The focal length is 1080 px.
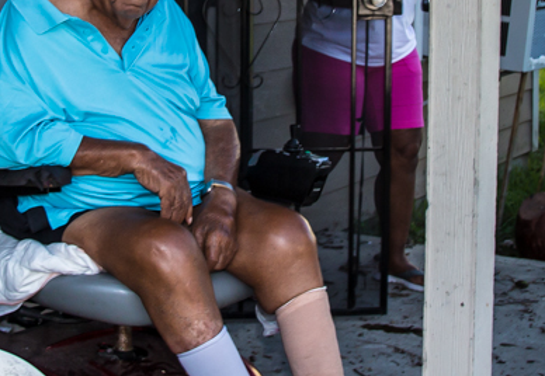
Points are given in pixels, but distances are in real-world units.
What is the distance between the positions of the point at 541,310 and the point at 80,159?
1.94m

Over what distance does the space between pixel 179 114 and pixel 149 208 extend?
0.24 metres

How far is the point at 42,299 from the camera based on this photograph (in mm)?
2225

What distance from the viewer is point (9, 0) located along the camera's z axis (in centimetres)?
235

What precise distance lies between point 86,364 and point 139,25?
30.5 inches

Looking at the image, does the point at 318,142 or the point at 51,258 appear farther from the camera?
the point at 318,142

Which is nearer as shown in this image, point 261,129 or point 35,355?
point 35,355

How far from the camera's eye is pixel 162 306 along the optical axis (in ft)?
6.75

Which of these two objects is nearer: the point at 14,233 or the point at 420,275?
the point at 14,233

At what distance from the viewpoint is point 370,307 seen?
3.62 m

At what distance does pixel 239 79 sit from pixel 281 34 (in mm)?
304

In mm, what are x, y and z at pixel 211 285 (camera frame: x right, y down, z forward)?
(-120, 191, 2114)

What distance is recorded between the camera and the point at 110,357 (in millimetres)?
2270

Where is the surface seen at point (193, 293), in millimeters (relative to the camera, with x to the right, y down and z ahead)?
(-151, 201, 2052)

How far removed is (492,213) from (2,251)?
100 cm

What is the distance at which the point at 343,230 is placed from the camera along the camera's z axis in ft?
14.7

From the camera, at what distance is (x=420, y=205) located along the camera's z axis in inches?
196

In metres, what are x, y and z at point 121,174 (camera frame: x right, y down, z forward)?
(-0.32, -0.03, 2.28)

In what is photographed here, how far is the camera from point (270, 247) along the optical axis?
220cm

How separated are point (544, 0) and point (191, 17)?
4.83 ft

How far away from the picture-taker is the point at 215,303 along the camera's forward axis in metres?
2.12
